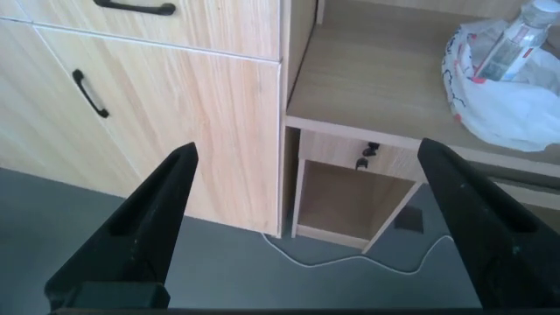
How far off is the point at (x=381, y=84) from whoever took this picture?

0.566 metres.

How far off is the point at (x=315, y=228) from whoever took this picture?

0.966 metres.

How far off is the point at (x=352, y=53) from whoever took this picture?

0.620 metres.

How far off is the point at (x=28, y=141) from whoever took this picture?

0.875 metres.

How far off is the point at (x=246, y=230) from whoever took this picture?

1.091 metres.

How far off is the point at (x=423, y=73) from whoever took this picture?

0.587 metres.

